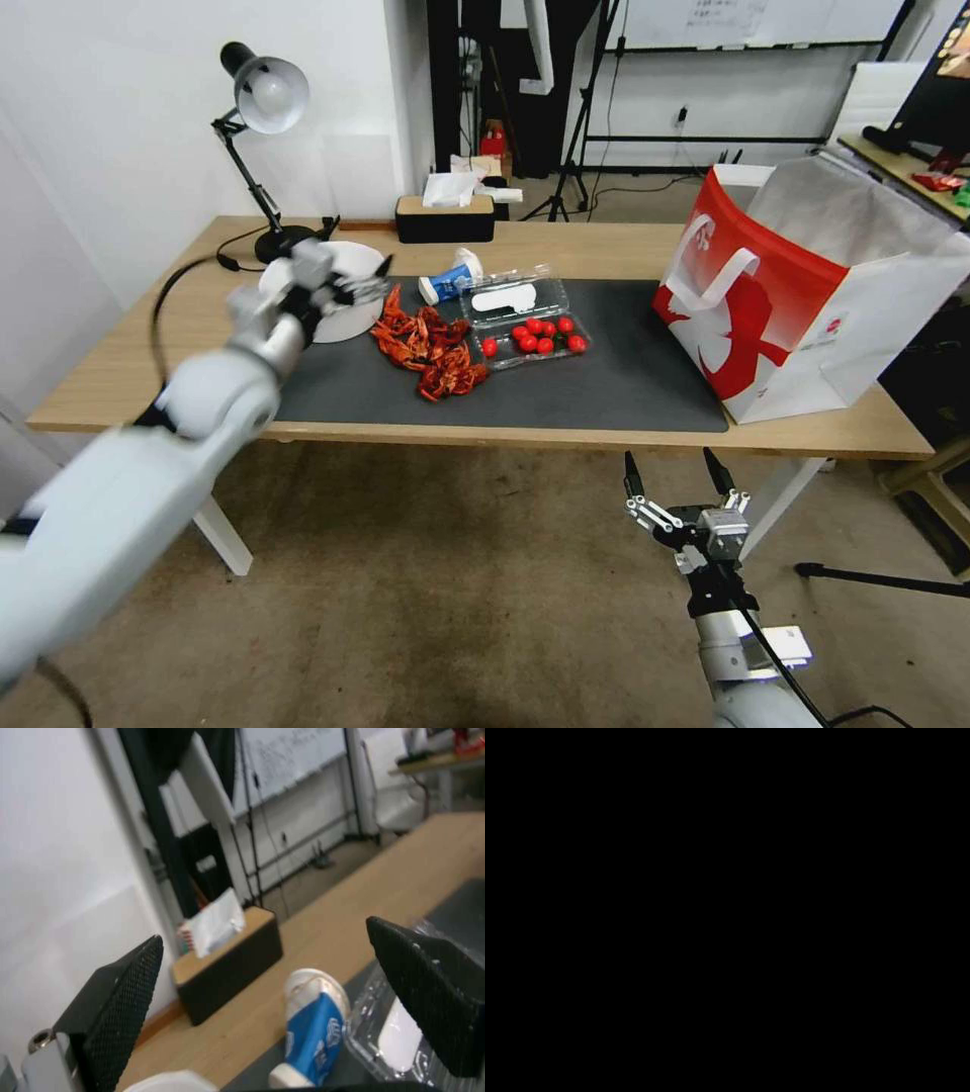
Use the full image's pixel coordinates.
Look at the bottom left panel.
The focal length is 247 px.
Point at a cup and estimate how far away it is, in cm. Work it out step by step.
Position in the image: (313, 1031)
Edge pixels: (285, 1026), (343, 1036)
Size in pixels = √((343 − 285)² + (1036 − 1026)²) = 59 px
Real size ≈ 7.4 cm
Depth = focal length × real size / size in pixels = 247 × 7.4 / 59 = 31.0 cm
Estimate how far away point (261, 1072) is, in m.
0.359
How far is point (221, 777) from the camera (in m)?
1.089
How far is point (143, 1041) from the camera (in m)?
0.501
